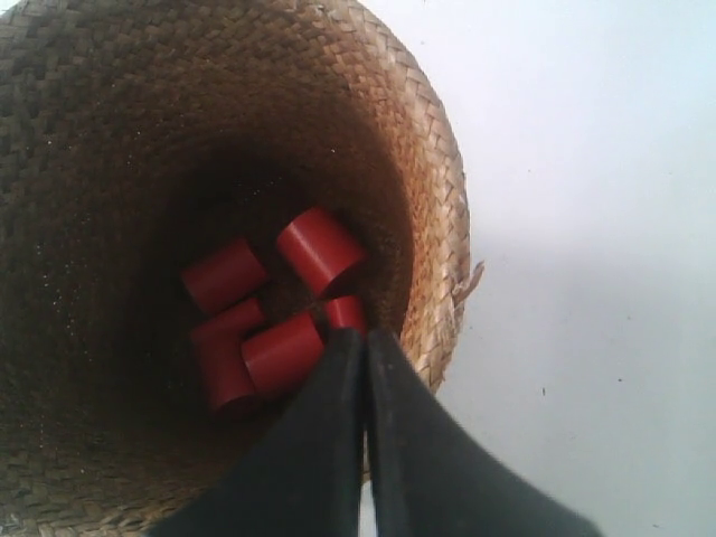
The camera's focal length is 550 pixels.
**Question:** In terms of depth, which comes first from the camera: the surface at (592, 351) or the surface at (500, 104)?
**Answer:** the surface at (592, 351)

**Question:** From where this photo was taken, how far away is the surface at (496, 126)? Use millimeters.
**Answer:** about 469 mm

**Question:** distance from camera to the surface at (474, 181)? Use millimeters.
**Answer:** about 454 mm

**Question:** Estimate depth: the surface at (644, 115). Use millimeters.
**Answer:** about 464 mm

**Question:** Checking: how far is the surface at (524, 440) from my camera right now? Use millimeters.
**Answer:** about 388 mm

